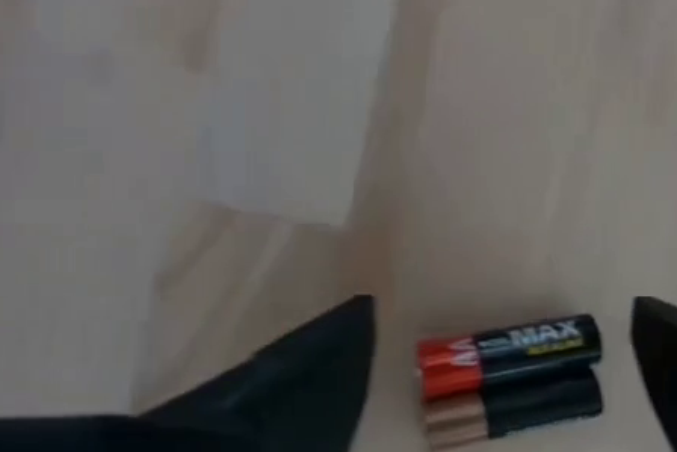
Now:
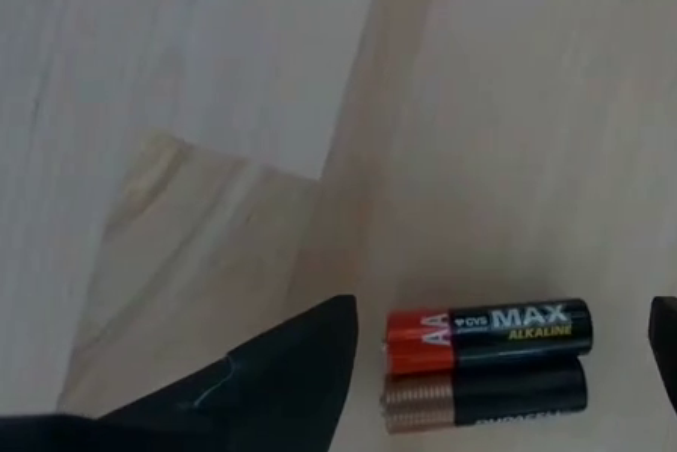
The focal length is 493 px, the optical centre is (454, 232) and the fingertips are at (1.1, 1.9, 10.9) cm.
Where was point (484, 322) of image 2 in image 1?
[505, 341]
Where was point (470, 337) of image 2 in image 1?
[494, 357]
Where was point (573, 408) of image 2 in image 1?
[591, 413]
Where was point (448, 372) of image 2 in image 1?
[476, 390]
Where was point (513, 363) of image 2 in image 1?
[533, 376]
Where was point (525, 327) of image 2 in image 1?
[541, 343]
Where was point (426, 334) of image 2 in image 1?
[455, 357]
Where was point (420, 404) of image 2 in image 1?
[456, 421]
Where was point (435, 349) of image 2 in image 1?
[464, 370]
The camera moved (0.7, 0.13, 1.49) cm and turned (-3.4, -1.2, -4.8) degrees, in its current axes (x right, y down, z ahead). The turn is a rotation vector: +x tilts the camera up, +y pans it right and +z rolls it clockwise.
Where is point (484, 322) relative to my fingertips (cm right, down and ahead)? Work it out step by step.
Same point in image 1: (505, 341)
Lens distortion: small
With the camera's turn undone = (505, 341) rotated by (3.4, 1.2, 4.8) degrees = (507, 315)
Disparity in x = 507 - 484 = 23 px
Pixels from centre = 507 - 454 = 53 px
Depth = (focal length * move right - pixels from centre * move ahead) / disparity = (493 * 0.7 - 53 * 1.49) / 23 = (345.1 - 78.97) / 23 = 266.13 / 23 = 11.6 cm
Right of the camera = (x - centre x) * depth / focal length = (484 - 454) * 11.6 / 493 = 0.7 cm
Down from the camera = (y - centre y) * depth / focal length = (322 - 232) * 11.6 / 493 = 2.1 cm
From the fingertips = (right, down, depth) - fingertips = (0.7, 2.1, 11.6) - (1.1, 1.9, 10.9) = (-0.4, 0.2, 0.7) cm
Would the fingertips close on that exact spot? maybe
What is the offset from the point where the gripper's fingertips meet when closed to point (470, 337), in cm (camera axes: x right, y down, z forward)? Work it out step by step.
Same point in image 1: (494, 357)
Lens distortion: small
With the camera's turn undone = (494, 357) rotated by (3.4, 1.2, 4.8) degrees = (495, 330)
Disparity in x = 495 - 470 = 25 px
Pixels from centre = 495 - 454 = 41 px
Depth = (focal length * move right - pixels from centre * move ahead) / disparity = (493 * 0.7 - 41 * 1.49) / 25 = (345.1 - 61.09) / 25 = 284.01 / 25 = 11.4 cm
Right of the camera = (x - centre x) * depth / focal length = (470 - 454) * 11.4 / 493 = 0.4 cm
Down from the camera = (y - centre y) * depth / focal length = (337 - 232) * 11.4 / 493 = 2.4 cm
From the fingertips = (right, down, depth) - fingertips = (0.4, 2.4, 11.4) - (1.1, 1.9, 10.9) = (-0.7, 0.5, 0.5) cm
Would the fingertips close on that exact spot? yes
